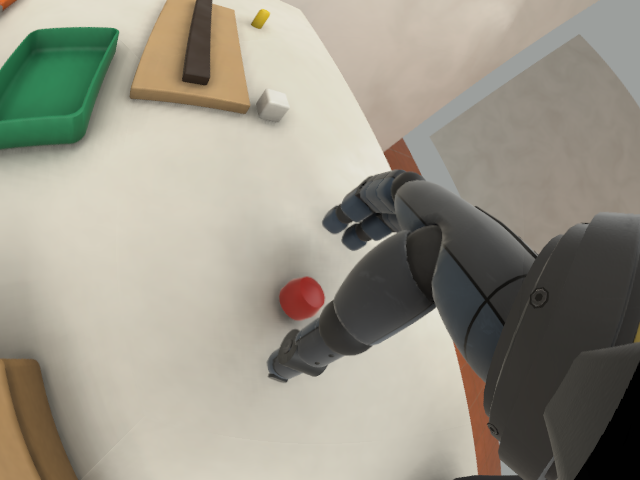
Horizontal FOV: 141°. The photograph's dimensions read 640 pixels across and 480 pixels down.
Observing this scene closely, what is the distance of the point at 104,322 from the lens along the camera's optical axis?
0.320 ft

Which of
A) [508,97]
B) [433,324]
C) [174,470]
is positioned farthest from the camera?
[508,97]

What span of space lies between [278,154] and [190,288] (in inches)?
5.59

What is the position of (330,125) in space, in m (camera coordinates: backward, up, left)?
(-0.299, 0.141, -0.013)

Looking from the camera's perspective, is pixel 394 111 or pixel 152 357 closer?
pixel 152 357

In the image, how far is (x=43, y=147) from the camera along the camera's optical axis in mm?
94

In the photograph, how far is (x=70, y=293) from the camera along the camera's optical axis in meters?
0.090

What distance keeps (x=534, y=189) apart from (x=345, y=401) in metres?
3.494

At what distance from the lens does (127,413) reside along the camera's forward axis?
0.279ft

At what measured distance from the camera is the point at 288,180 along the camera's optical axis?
0.218 m

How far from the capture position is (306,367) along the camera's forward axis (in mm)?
101

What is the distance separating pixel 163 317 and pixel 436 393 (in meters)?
0.268

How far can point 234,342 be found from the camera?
0.457 feet

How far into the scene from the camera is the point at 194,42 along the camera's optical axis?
182 mm

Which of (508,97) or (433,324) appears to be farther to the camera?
(508,97)

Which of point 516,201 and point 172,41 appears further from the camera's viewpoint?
point 516,201

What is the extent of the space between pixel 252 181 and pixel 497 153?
361.8 cm

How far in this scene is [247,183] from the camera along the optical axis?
191 millimetres

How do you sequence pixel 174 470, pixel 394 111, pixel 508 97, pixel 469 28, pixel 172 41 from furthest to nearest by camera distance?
pixel 508 97 > pixel 394 111 > pixel 469 28 > pixel 172 41 > pixel 174 470

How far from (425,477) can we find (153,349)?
0.911ft

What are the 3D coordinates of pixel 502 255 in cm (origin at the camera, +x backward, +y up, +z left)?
(-4.9, -0.4, -4.1)

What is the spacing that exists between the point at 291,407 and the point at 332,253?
0.408 feet

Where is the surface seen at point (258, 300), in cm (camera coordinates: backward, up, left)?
(-16.0, -3.9, 3.9)
